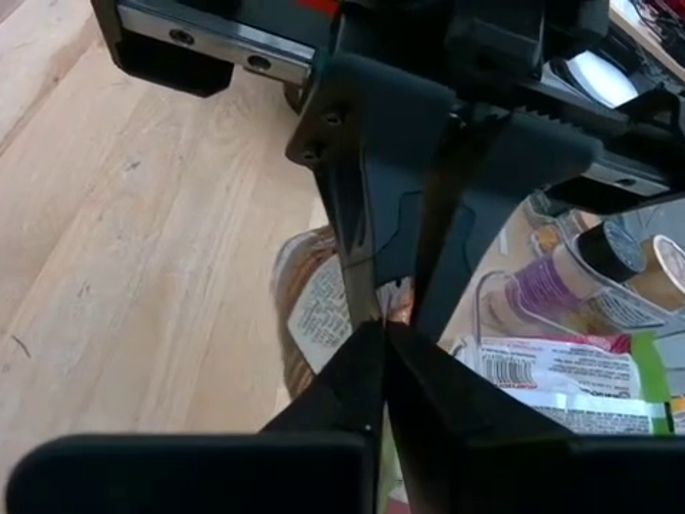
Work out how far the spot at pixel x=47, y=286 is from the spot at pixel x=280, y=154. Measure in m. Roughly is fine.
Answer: 0.20 m
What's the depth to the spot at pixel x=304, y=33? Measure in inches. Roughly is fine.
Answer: 5 in
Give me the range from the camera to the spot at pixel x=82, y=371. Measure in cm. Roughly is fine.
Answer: 22 cm
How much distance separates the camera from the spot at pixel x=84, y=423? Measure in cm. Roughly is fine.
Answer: 21 cm
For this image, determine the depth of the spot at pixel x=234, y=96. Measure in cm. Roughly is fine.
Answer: 38 cm
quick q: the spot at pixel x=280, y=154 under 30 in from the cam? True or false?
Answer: true
